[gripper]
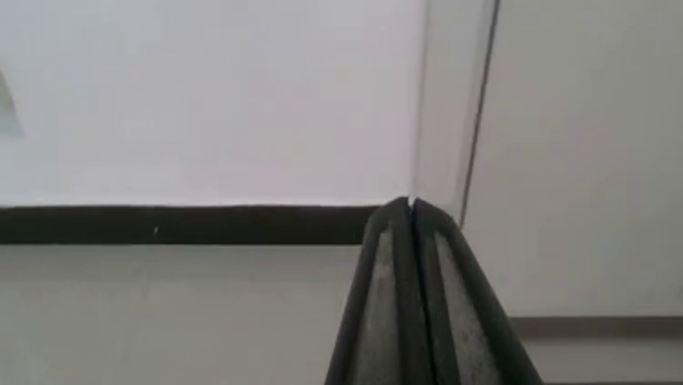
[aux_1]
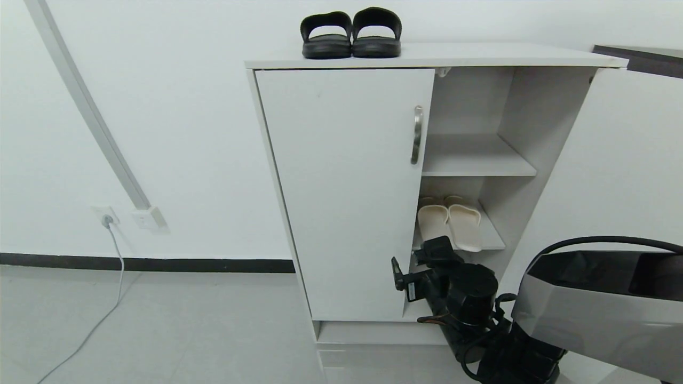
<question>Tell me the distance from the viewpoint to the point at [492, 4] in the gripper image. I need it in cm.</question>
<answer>37.8</answer>
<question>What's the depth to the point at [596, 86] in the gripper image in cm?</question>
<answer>41.4</answer>
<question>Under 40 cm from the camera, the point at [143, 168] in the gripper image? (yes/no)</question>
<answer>no</answer>
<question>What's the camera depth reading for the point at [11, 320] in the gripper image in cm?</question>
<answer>70.5</answer>
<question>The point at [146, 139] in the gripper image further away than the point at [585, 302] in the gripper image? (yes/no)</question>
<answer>yes</answer>
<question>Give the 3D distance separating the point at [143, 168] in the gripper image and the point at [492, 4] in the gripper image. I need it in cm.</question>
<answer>50.5</answer>
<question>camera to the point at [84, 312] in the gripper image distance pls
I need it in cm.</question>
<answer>71.3</answer>
